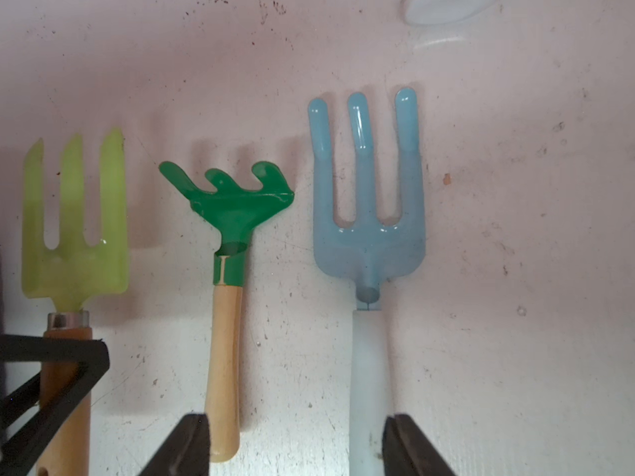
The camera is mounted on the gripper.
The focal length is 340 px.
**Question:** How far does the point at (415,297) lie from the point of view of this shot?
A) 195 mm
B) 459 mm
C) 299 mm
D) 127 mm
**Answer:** A

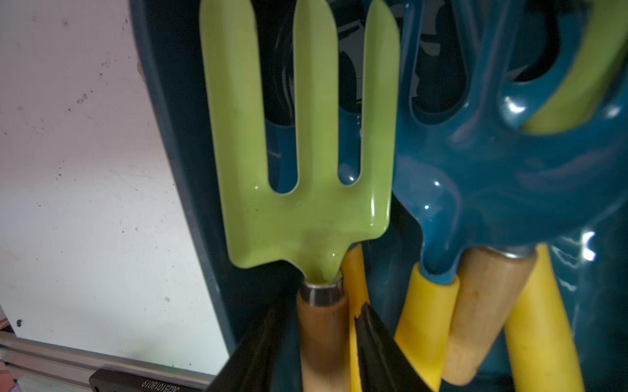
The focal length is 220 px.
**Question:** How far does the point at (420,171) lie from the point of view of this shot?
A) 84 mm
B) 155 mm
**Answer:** A

